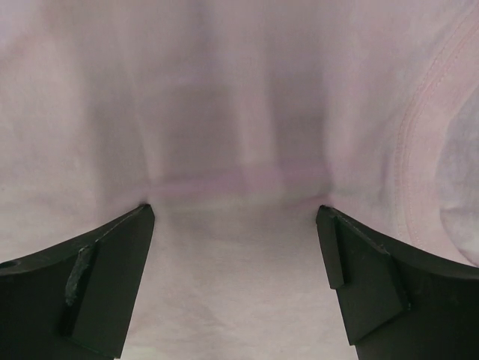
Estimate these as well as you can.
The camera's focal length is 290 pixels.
from the fingertips, is the pink cloth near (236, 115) under 110 millimeters away
Write 1 for yes and 0 for no.

1

